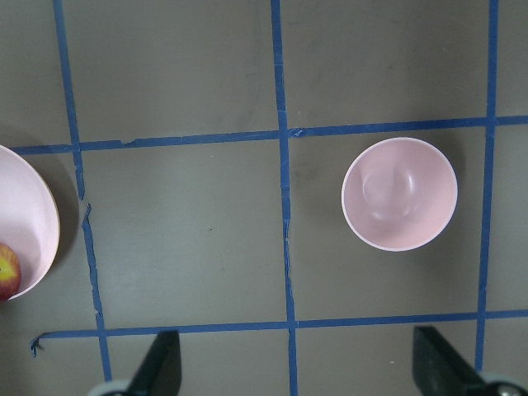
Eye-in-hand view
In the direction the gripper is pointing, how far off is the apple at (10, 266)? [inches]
11.8 inches
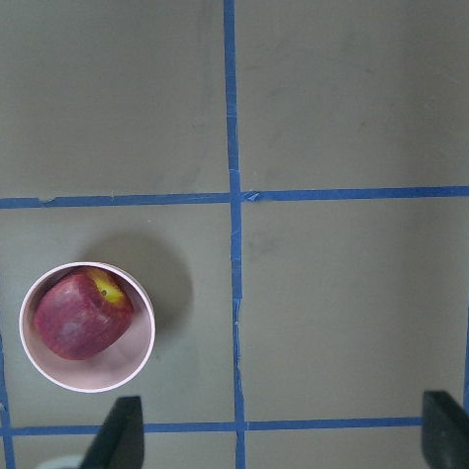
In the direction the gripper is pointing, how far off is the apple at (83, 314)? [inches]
9.2 inches
